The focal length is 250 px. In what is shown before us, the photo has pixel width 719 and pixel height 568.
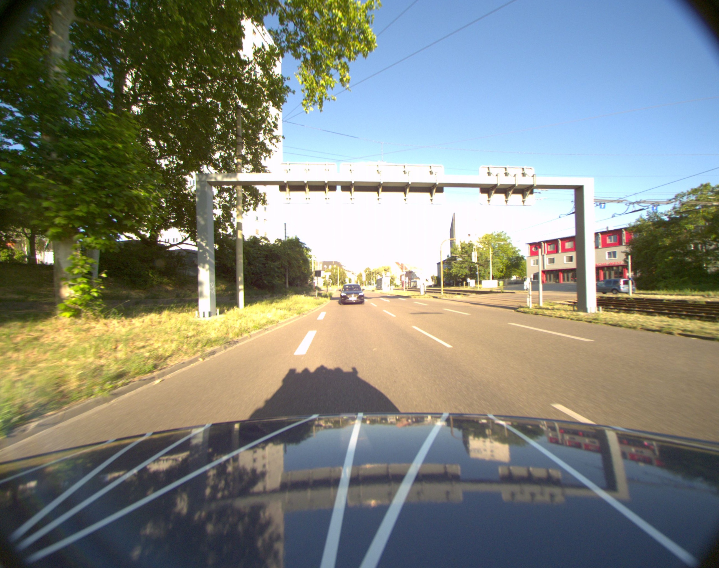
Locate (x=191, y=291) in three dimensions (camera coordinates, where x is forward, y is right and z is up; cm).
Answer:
(2024, -1361, -36)

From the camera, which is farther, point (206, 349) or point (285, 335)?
point (285, 335)

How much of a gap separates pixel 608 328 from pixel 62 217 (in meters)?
16.0

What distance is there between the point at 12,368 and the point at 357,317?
9.74 meters

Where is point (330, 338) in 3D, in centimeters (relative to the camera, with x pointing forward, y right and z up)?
(792, -96, -163)

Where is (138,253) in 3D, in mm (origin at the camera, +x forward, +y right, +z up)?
(16768, -14763, 2218)

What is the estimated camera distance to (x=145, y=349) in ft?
19.5

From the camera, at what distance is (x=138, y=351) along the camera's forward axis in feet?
18.9

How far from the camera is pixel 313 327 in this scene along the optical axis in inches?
398

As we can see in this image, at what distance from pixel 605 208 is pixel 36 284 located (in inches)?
1191

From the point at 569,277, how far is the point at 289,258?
72.2 m

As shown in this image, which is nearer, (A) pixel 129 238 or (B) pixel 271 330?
(A) pixel 129 238

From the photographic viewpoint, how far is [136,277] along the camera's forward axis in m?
16.9

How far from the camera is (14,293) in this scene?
36.2 ft

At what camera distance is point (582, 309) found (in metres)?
11.0

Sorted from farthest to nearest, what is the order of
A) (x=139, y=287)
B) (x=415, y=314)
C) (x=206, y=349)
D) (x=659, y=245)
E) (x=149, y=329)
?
1. (x=659, y=245)
2. (x=139, y=287)
3. (x=415, y=314)
4. (x=149, y=329)
5. (x=206, y=349)

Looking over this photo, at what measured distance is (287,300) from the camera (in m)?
19.6

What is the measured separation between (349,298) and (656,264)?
3876cm

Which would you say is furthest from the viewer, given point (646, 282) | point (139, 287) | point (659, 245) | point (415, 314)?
point (646, 282)

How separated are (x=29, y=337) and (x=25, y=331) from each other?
80cm

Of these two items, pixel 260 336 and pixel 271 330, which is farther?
pixel 271 330

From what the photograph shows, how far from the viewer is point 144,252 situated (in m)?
17.8

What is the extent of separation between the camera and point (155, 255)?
61.8 feet
